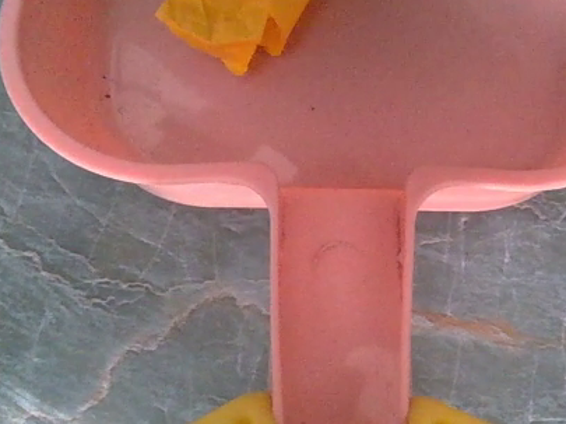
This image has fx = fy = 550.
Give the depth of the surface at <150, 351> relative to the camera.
13.3 cm.
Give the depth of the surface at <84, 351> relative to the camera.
13.4 cm.
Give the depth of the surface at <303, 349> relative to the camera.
9.1 cm.
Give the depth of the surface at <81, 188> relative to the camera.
14.0 cm.
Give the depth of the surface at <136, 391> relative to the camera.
13.2 cm.
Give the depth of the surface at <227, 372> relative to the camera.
13.0 cm.
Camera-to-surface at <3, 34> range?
11.5 cm.
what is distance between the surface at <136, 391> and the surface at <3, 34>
8.1 cm.
